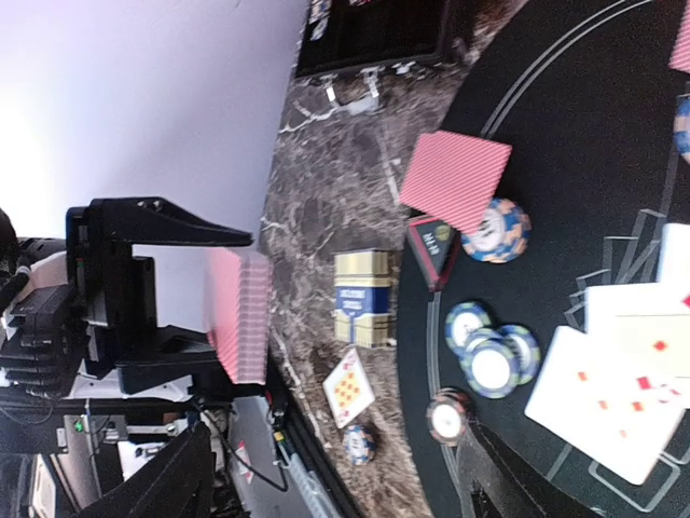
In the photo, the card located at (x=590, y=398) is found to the right of the gripper.
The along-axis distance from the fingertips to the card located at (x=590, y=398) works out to 5.2 cm.
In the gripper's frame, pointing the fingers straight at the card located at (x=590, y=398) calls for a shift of 14.3 cm to the right and 5.4 cm down.
